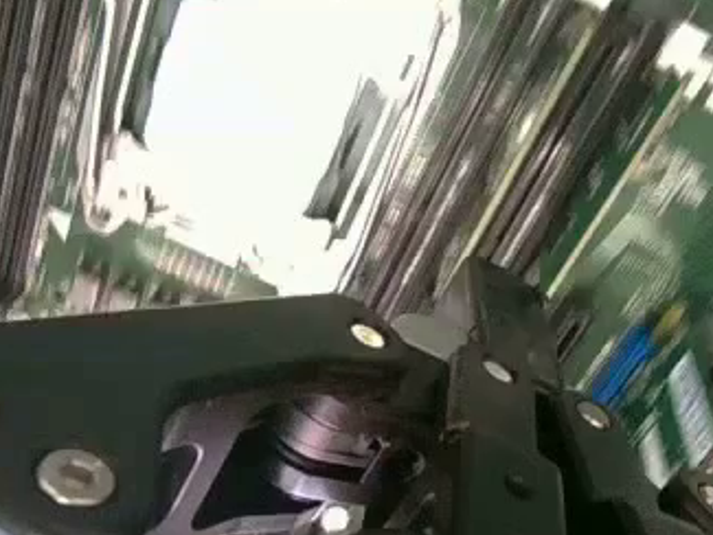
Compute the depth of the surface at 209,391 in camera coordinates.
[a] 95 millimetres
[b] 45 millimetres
a
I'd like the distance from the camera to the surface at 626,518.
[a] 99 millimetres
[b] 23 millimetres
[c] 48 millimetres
a
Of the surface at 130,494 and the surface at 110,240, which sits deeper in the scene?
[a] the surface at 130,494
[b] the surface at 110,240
b
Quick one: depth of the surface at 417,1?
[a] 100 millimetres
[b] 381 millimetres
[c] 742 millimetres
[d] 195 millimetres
d
